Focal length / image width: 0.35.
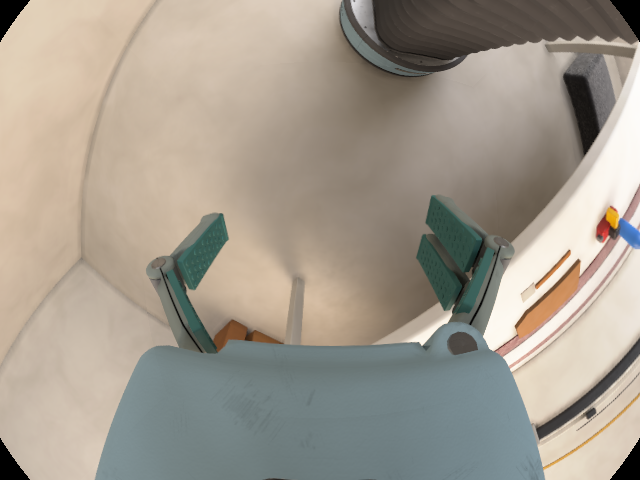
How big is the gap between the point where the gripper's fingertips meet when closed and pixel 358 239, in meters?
1.095

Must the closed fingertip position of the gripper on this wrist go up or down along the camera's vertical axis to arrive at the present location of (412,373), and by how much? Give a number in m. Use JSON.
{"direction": "down", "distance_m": 0.032}

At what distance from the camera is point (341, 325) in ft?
5.283

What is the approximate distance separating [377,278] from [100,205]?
198.5 centimetres

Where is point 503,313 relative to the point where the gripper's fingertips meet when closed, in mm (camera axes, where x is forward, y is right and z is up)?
(316, 489, -205)

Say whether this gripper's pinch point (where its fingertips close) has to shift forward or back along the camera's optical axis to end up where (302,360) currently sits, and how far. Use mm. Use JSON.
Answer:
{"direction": "back", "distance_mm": 90}

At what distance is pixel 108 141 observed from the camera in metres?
0.836

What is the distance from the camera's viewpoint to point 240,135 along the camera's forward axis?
2.981 ft

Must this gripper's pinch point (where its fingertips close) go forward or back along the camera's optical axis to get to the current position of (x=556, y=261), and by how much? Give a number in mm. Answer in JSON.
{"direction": "forward", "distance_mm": 227}

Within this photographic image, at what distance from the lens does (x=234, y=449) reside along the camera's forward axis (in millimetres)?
21

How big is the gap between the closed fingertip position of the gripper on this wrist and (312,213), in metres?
1.002

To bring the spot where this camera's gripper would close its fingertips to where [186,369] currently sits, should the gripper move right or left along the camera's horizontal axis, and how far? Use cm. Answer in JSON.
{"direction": "left", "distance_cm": 2.7}

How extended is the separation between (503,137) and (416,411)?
141.3cm

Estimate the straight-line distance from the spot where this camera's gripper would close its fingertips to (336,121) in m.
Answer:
0.910

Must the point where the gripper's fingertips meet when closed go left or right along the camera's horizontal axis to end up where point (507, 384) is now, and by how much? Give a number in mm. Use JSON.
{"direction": "right", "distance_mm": 33}

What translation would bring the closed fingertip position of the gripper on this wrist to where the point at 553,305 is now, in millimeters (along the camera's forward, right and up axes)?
(311, 772, -225)

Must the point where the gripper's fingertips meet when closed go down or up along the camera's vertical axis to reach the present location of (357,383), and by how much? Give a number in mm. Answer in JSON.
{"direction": "down", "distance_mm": 32}

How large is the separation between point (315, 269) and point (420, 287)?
0.729 m

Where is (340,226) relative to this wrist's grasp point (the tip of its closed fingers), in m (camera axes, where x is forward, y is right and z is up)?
(1.033, 0.103, 0.061)

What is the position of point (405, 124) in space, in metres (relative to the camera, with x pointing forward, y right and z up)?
(0.880, 0.385, 0.520)
